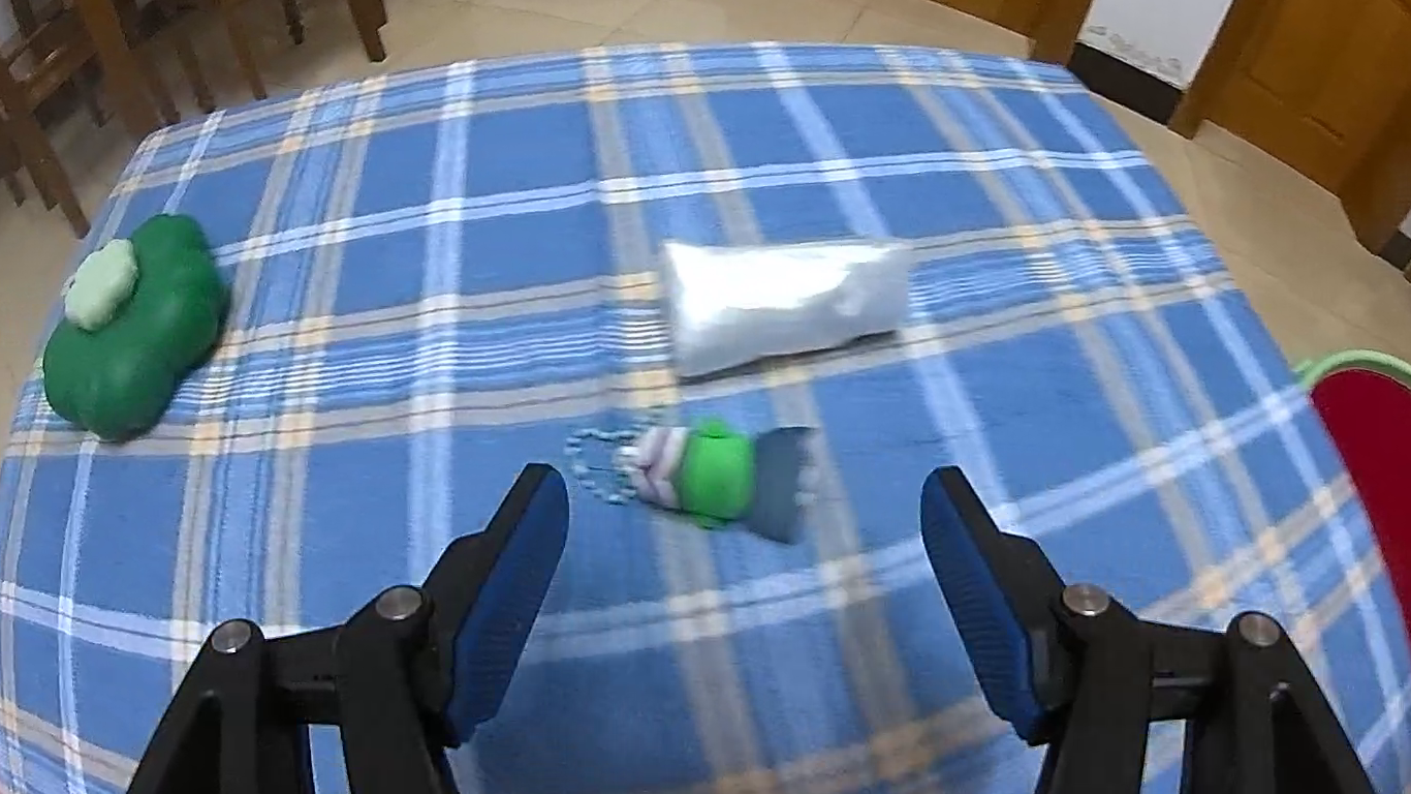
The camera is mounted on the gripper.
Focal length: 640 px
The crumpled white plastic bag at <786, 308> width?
3.2 cm.
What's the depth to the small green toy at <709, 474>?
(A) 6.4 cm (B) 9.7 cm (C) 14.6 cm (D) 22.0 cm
(C)
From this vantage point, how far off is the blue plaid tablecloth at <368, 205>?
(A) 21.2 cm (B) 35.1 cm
(A)
